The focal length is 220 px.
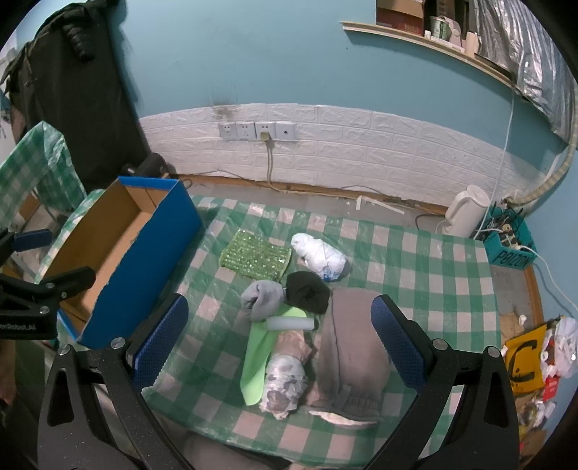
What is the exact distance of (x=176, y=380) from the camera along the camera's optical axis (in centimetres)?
23.6

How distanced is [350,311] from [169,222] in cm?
30.9

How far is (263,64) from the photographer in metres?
0.611

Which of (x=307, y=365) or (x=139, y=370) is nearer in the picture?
(x=139, y=370)

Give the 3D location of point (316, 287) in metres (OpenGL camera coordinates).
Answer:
(0.050, -0.073, -0.293)

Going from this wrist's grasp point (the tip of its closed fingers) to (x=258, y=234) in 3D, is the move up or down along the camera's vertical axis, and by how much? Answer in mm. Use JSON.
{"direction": "up", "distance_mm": 35}

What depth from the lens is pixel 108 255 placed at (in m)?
0.399

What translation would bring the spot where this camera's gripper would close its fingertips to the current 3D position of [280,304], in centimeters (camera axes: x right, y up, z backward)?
(-0.1, -5.9, -16.4)

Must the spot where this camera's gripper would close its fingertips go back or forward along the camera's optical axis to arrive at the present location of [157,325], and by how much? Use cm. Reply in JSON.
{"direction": "back", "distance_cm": 5.4}

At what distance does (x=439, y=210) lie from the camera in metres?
0.847

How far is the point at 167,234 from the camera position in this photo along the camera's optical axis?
0.331m

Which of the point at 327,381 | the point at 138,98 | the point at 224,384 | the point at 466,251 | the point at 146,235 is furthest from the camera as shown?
the point at 138,98

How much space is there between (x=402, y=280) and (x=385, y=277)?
0.104ft

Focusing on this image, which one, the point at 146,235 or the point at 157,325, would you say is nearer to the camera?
the point at 157,325

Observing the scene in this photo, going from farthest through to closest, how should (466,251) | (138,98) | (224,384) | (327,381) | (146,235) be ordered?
1. (138,98)
2. (466,251)
3. (146,235)
4. (224,384)
5. (327,381)

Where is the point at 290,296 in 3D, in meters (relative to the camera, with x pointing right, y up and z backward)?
(0.015, -0.088, -0.307)

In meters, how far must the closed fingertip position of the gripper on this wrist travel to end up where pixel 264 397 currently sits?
0.162

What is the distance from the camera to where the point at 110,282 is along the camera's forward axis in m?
0.224

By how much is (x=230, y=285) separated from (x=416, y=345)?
0.307 meters

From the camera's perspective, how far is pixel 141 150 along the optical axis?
98.1 centimetres

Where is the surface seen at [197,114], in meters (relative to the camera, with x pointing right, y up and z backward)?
(-0.357, 0.521, -0.824)

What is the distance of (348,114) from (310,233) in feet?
1.812

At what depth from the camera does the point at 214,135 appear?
0.900 m

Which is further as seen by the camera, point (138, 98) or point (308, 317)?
point (138, 98)

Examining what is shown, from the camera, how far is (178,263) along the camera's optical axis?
368mm

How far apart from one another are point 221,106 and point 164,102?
305mm

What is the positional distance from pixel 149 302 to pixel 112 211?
255mm
